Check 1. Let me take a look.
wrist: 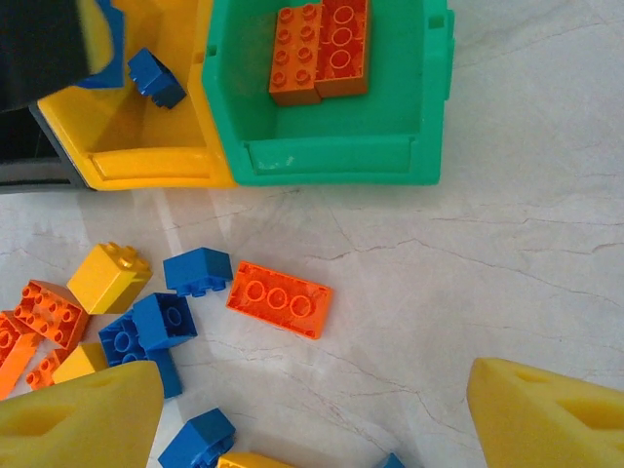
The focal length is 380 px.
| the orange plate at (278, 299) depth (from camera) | 24.0 cm |
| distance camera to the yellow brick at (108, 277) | 25.9 cm |
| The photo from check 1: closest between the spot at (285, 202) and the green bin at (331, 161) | the green bin at (331, 161) |
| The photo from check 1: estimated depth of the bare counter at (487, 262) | 21.3 cm |
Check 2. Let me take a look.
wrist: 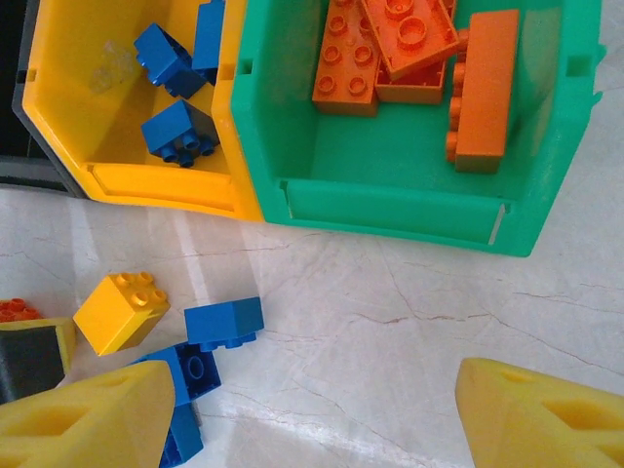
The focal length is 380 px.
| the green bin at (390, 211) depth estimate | 16.3 cm |
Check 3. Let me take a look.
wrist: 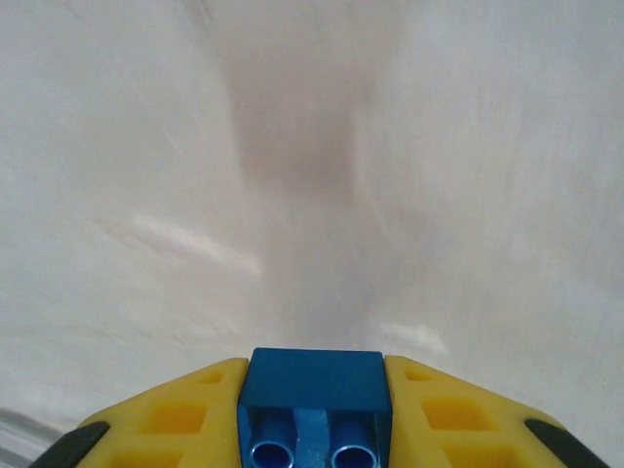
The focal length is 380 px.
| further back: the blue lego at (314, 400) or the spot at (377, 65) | the spot at (377, 65) |
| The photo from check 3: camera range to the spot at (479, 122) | 10.4 cm |
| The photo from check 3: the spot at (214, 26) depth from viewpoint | 10.7 cm |
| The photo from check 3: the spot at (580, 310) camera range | 11.3 cm |
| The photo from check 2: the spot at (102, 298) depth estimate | 22.9 cm |
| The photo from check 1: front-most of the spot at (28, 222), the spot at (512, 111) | the spot at (512, 111) |
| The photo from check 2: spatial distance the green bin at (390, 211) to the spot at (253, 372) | 13.0 cm |
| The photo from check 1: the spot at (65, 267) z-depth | 31.6 cm |
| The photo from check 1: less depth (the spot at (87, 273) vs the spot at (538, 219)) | the spot at (538, 219) |
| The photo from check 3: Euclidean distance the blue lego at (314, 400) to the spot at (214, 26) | 10.0 cm |
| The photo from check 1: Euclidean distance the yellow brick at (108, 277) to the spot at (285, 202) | 13.0 cm |
